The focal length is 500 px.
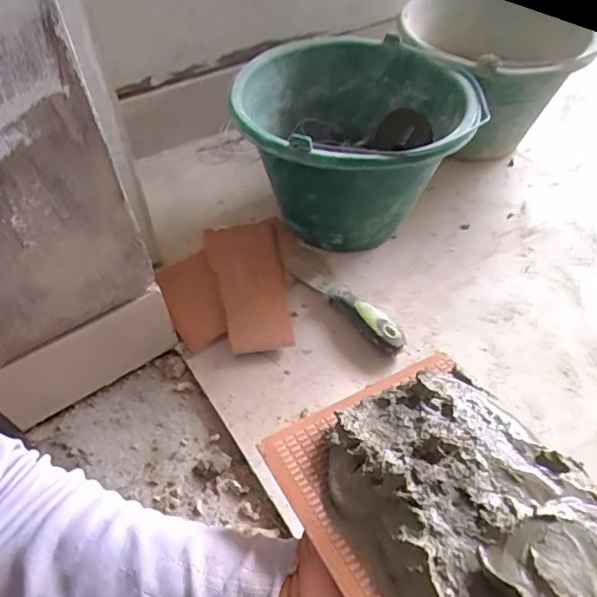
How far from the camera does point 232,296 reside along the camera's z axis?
0.58 metres

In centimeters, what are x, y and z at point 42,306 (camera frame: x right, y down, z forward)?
(-20.9, 0.7, 40.8)

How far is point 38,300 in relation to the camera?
40.2cm

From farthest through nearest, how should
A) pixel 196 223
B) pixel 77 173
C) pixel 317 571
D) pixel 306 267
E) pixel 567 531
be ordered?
pixel 196 223, pixel 306 267, pixel 77 173, pixel 317 571, pixel 567 531

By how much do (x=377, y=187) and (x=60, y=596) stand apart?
16.58 inches

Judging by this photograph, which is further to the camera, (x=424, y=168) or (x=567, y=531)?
(x=424, y=168)

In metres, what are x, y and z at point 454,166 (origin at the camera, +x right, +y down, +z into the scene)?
(0.232, -0.197, 0.744)

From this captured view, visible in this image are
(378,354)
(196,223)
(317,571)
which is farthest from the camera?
(196,223)

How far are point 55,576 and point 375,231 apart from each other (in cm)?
45.3

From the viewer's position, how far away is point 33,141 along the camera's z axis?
320 millimetres

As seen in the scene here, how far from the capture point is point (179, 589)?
246 millimetres

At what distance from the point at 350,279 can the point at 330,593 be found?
0.40 m

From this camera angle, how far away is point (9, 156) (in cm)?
31.8

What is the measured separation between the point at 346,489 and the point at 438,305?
36.7cm

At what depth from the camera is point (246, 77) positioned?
53.9 cm

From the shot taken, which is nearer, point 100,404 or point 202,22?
point 100,404

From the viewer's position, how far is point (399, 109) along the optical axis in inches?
24.70

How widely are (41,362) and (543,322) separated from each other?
1.700 feet

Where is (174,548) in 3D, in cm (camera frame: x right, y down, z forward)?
(-6.4, 13.0, 25.9)

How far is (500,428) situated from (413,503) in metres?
0.07

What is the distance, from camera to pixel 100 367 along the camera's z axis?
0.51 meters

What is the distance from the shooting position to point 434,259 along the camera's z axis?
0.62 meters

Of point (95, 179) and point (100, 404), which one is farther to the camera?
point (100, 404)
